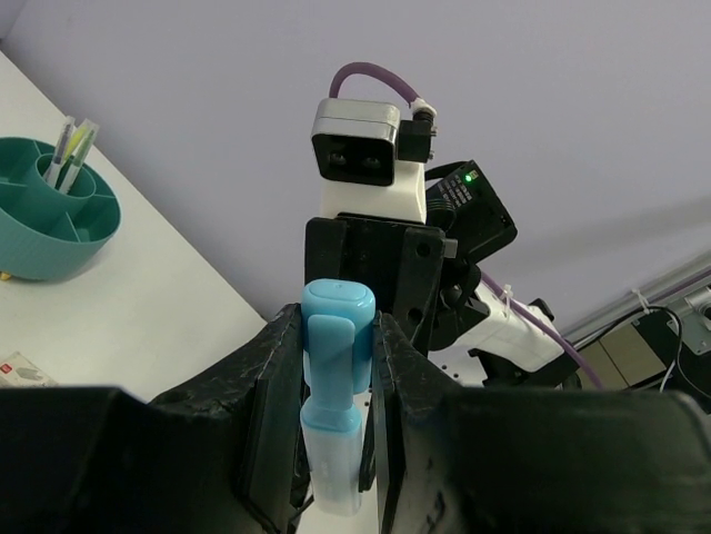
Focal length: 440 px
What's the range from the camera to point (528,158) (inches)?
26.4
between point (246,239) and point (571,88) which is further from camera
point (246,239)
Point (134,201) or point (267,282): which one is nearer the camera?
point (134,201)
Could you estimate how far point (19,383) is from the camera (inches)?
16.4
